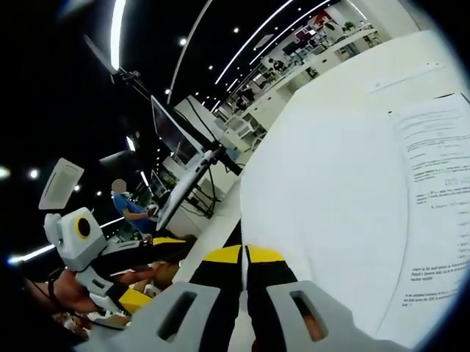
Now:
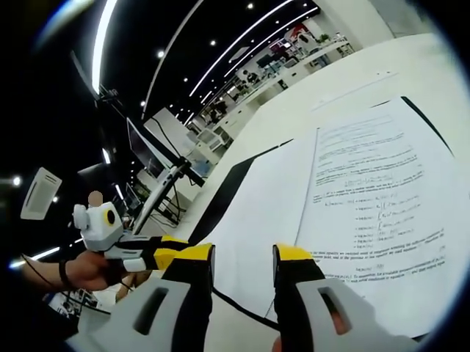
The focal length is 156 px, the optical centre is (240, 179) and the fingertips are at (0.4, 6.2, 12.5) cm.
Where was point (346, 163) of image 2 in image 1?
[439, 157]
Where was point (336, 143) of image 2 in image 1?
[421, 132]
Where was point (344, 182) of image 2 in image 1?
[444, 180]
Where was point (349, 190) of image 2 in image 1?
[449, 190]
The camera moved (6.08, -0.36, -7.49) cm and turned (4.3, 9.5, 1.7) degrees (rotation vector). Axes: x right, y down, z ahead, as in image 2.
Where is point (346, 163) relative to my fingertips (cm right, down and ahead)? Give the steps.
Match in image 1: (439, 157)
Lens distortion: too large to triangulate
Estimated depth ≈ 15.8 cm
Right of the camera ≈ 12.9 cm
Down from the camera ≈ -2.0 cm
From the fingertips = (right, down, depth) - fingertips = (12.9, -2.0, 15.8) - (0.4, 6.2, 12.5) = (12.5, -8.2, 3.3) cm
Between the fingers? no
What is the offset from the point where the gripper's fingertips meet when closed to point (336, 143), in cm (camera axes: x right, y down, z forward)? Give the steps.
Match in image 1: (421, 132)
Lens distortion: too large to triangulate
Estimated depth ≈ 19.3 cm
Right of the camera ≈ 14.1 cm
Down from the camera ≈ -5.4 cm
From the fingertips = (right, down, depth) - fingertips = (14.1, -5.4, 19.3) - (0.4, 6.2, 12.5) = (13.7, -11.6, 6.8) cm
Between the fingers? no
